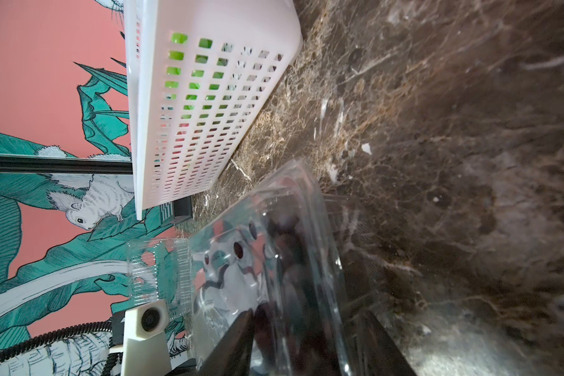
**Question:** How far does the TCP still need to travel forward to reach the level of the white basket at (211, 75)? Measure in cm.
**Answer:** 10.3 centimeters.

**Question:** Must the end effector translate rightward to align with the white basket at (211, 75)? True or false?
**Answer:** False.

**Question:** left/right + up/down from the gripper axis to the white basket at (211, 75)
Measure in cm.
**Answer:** Left: 6.4 centimeters, then up: 9.2 centimeters.

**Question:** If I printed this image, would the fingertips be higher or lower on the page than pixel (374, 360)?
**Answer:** Higher.

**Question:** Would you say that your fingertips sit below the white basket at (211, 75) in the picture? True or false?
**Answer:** True.

